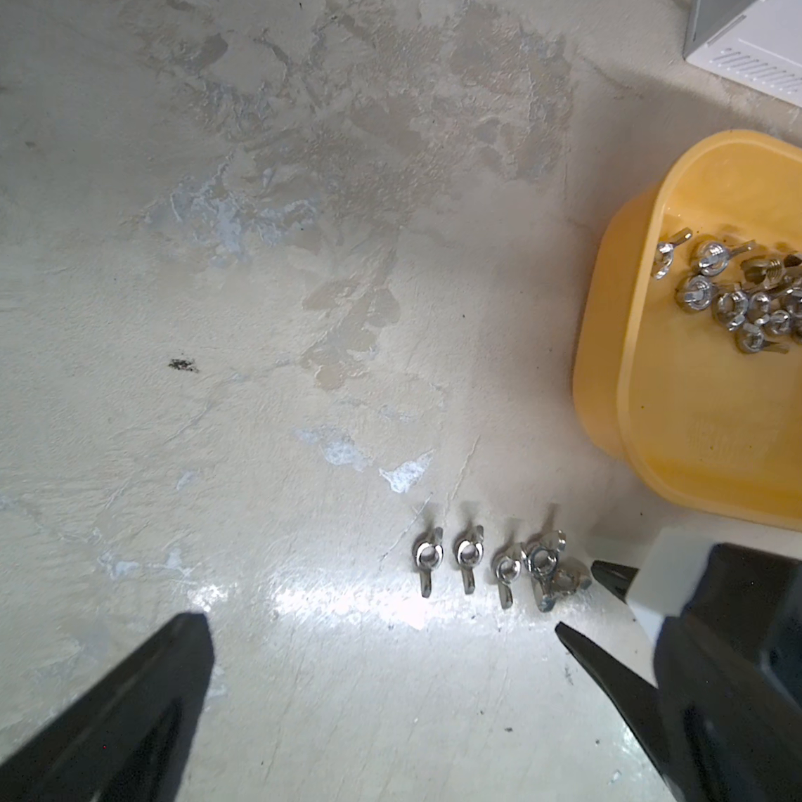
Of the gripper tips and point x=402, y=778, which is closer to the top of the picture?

the gripper tips

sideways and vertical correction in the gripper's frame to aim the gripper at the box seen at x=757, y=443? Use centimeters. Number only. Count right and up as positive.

20, -8

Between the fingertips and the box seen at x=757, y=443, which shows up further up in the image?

the box seen at x=757, y=443

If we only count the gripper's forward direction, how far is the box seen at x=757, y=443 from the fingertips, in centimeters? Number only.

18

